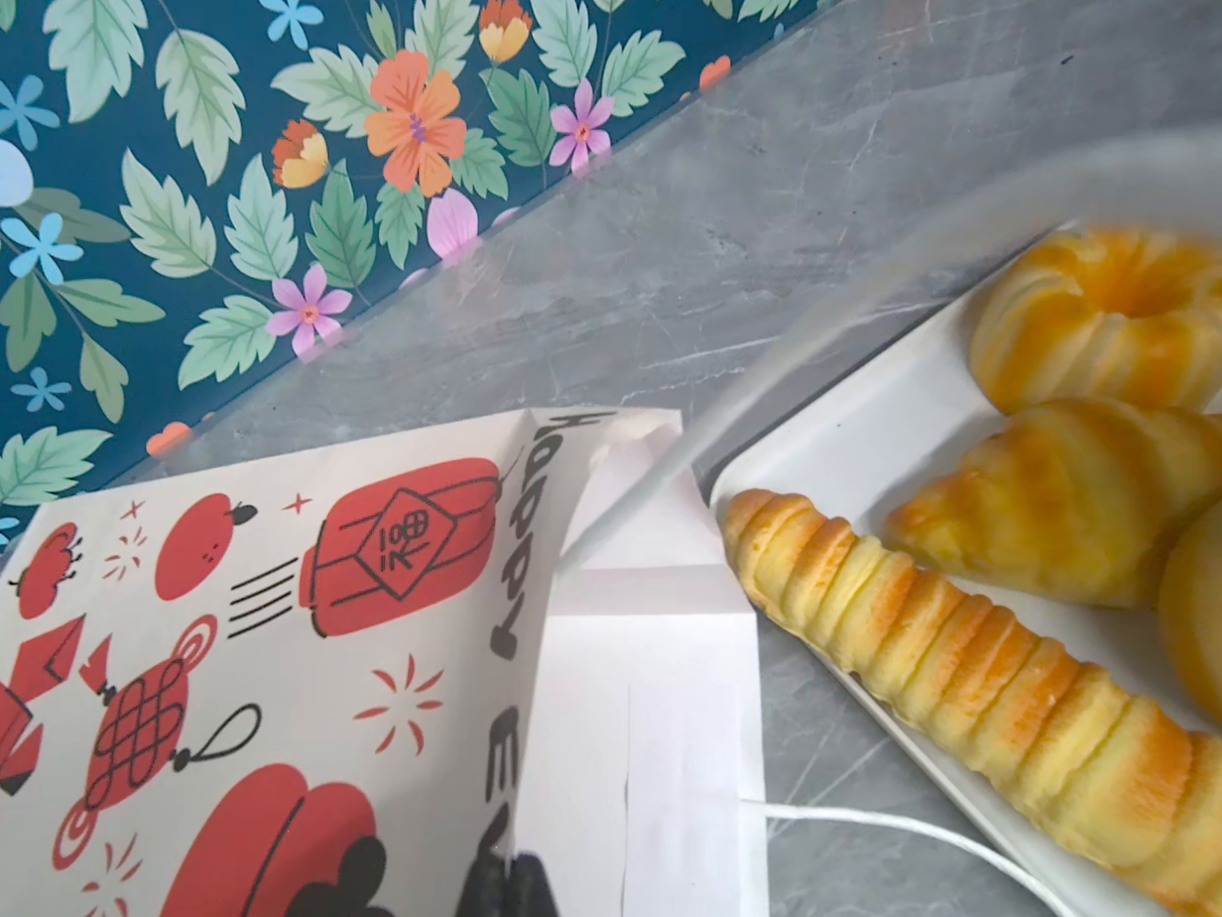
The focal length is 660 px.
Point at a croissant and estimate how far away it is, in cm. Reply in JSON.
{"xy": [1207, 834], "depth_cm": 18.2}
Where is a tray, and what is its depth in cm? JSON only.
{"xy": [890, 428], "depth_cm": 31.0}
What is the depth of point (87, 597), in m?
0.233
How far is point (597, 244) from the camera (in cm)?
44.3
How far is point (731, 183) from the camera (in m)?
0.440
